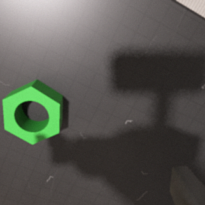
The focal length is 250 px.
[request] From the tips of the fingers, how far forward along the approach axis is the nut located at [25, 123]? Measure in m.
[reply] 0.084 meters along the approach axis.
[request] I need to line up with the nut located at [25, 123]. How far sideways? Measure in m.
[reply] That's 0.043 meters to the left.
